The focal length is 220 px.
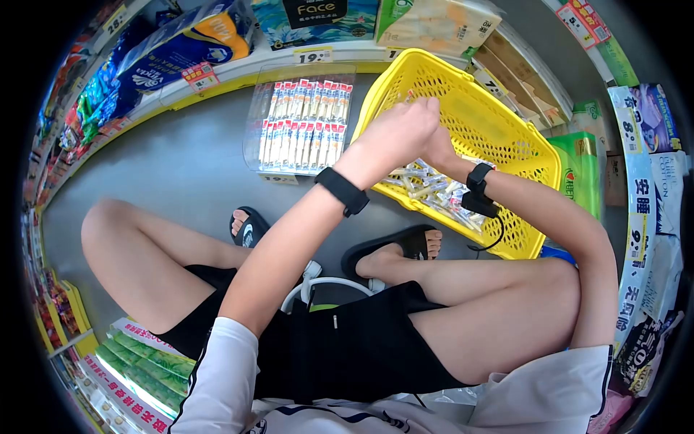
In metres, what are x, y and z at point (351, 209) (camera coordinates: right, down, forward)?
(-0.009, -0.018, 0.236)

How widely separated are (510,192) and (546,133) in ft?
1.808

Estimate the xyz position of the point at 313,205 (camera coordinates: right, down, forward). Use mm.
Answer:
(-49, -21, 234)

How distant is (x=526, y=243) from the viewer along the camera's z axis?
16.20 inches

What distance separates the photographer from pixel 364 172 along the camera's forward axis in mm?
235

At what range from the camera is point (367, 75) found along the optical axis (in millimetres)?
450

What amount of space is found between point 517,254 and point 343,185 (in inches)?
17.44

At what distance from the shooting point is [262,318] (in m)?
0.233

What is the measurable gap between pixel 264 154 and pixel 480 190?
51.1cm

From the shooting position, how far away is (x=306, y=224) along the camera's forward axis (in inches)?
9.22

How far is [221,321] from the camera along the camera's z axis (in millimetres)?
203

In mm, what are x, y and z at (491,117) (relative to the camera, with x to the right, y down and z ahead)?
(306, -252, 405)

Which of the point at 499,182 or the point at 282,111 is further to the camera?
the point at 282,111

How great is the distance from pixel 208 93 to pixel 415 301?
85.0cm

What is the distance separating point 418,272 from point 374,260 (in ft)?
0.523

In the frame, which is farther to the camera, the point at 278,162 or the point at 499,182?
the point at 278,162

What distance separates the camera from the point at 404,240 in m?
0.566

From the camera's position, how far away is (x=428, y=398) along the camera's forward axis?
0.601 m

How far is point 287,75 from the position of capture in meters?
0.517

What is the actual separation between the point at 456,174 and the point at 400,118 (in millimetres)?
147
